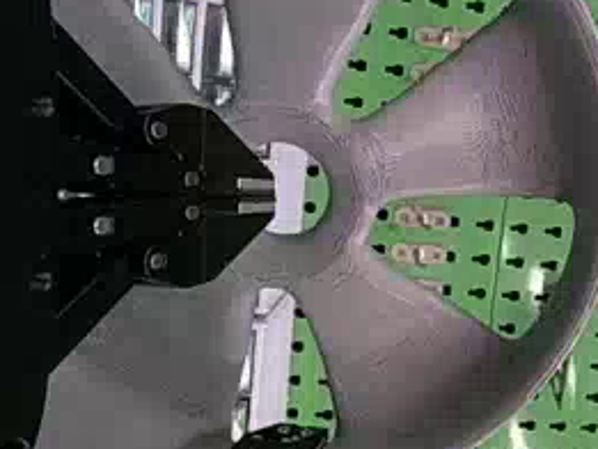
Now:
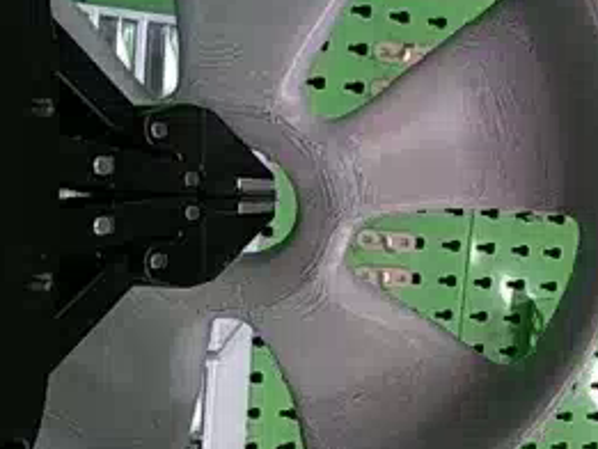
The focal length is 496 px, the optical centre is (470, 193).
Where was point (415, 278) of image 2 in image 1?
[450, 256]
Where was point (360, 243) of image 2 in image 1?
[397, 221]
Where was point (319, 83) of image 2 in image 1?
[361, 66]
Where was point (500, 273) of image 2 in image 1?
[533, 254]
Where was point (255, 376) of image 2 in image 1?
[297, 345]
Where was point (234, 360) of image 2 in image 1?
[280, 325]
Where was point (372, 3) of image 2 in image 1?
out of view
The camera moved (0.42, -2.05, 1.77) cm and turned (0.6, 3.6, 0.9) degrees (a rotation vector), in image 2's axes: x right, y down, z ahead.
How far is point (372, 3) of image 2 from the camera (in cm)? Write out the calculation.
In image 1: out of view, so can't triangulate
Estimated depth ≈ 64.3 cm
